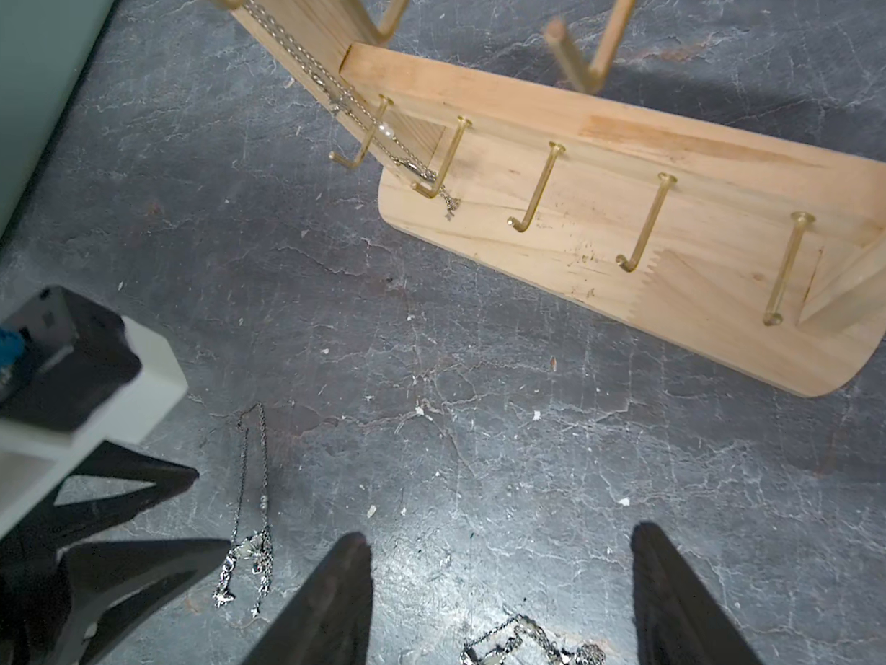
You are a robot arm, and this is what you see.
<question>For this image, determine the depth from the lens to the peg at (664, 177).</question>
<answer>159 millimeters</answer>
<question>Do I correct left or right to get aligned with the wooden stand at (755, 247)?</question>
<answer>Right</answer>
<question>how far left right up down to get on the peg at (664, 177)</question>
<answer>Right: 54 millimeters / up: 50 millimeters</answer>
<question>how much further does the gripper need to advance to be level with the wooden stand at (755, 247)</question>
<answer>143 millimeters</answer>
